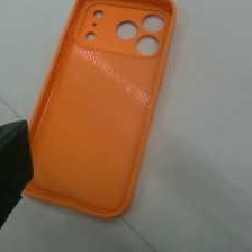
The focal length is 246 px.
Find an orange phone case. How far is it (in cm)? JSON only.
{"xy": [104, 117], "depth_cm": 16.3}
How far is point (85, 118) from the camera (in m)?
0.164
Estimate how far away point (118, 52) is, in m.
0.177
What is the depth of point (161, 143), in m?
0.155
